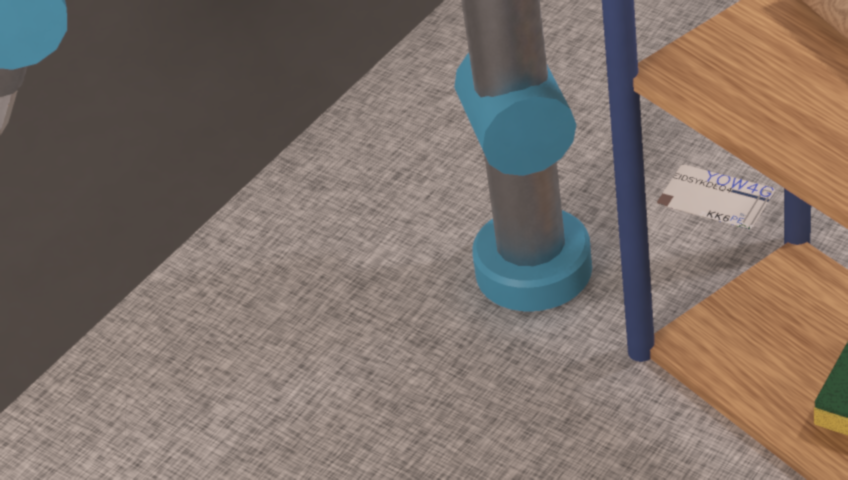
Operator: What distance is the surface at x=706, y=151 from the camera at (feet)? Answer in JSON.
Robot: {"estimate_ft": 5.4}
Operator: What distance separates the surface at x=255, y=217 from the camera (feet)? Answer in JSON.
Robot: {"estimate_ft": 5.4}
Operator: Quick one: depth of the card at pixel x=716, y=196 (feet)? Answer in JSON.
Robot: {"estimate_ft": 5.2}
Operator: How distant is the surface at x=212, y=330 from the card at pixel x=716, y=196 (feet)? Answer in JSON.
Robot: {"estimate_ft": 1.4}
